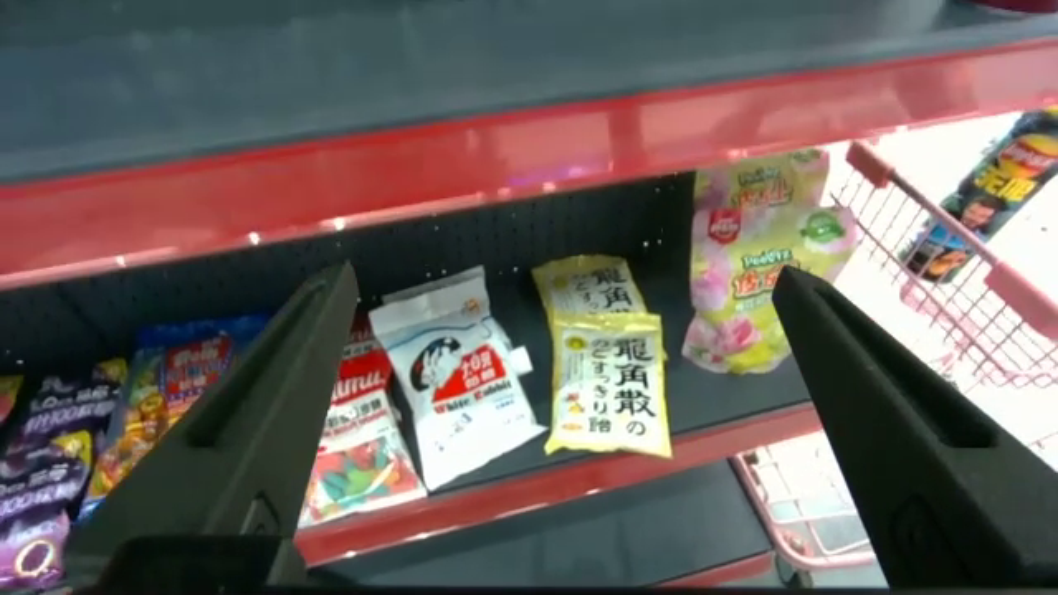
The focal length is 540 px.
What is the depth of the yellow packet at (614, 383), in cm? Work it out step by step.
Physical span: about 12.4 cm
Opposite edges: (553, 382), (663, 385)
Apparent span = sqrt((663 - 553)^2 + (385 - 382)^2) = 110 px
Depth = focal length * physical span / apparent span = 540 * 12.4 / 110 = 60.9 cm
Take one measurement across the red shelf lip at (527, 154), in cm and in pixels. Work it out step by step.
Physical span: about 3.9 cm
Opposite edges: (521, 112), (533, 195)
Apparent span = sqrt((533 - 521)^2 + (195 - 112)^2) = 84 px
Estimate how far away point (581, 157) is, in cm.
26.2
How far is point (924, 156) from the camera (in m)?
0.623
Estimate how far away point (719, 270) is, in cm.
56.7
